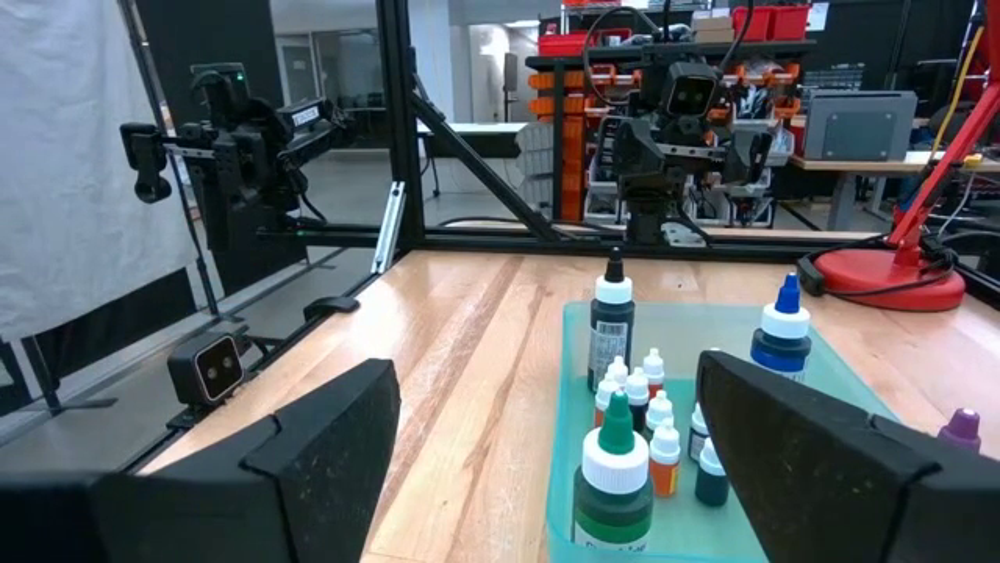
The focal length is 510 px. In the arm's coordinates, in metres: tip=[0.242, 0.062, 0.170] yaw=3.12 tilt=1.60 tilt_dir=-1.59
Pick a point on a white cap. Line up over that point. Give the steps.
White cap: pixel (661, 407)
Going straight down, the gripper lands: below the picture
Error right in the picture ≈ 0.088 m
Error up in the picture ≈ 0.187 m
Picture right, in the arm's axes = (cos(yaw), sin(yaw)) = (cos(3.12), sin(3.12)) = (-1.000, 0.022)
Picture up, in the arm's axes = (-sin(yaw), cos(yaw)) = (-0.022, -1.000)
Move = error right · picture right + error up · picture up = 0.088 · (-1.000, 0.022) + 0.187 · (-0.022, -1.000) = (-0.092, -0.185) m
Goal = tip + move = (0.242, 0.062) + (-0.092, -0.185) = (0.150, -0.123) m
Length of the move = √((-0.092)² + (-0.185)²) = 0.207 m
Lined up already (within 0.02 m)? 0.207 ≥ 0.02, so no
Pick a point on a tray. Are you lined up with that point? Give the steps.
Tray: pixel (699, 532)
Going straight down, the gripper lands: below the picture
Error right in the picture ≈ 0.093 m
Error up in the picture ≈ 0.125 m
Picture right, in the arm's axes = (cos(yaw), sin(yaw)) = (cos(3.12), sin(3.12)) = (-1.000, 0.022)
Picture up, in the arm's axes = (-sin(yaw), cos(yaw)) = (-0.022, -1.000)
Move = error right · picture right + error up · picture up = 0.093 · (-1.000, 0.022) + 0.125 · (-0.022, -1.000) = (-0.096, -0.123) m
Goal = tip + move = (0.242, 0.062) + (-0.096, -0.123) = (0.146, -0.061) m
Length of the move = √((-0.096)² + (-0.123)²) = 0.156 m
Lined up (within 0.02 m)? 0.156 ≥ 0.02, so no
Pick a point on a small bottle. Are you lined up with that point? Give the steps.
Small bottle: pixel (664, 446)
Going straight down, the gripper lands: below the picture
Error right in the picture ≈ 0.080 m
Error up in the picture ≈ 0.152 m
Picture right, in the arm's axes = (cos(yaw), sin(yaw)) = (cos(3.12), sin(3.12)) = (-1.000, 0.022)
Picture up, in the arm's axes = (-sin(yaw), cos(yaw)) = (-0.022, -1.000)
Move = error right · picture right + error up · picture up = 0.080 · (-1.000, 0.022) + 0.152 · (-0.022, -1.000) = (-0.083, -0.150) m
Goal = tip + move = (0.242, 0.062) + (-0.083, -0.150) = (0.159, -0.088) m
Length of the move = √((-0.083)² + (-0.150)²) = 0.171 m
Lined up (within 0.02 m)? 0.171 ≥ 0.02, so no
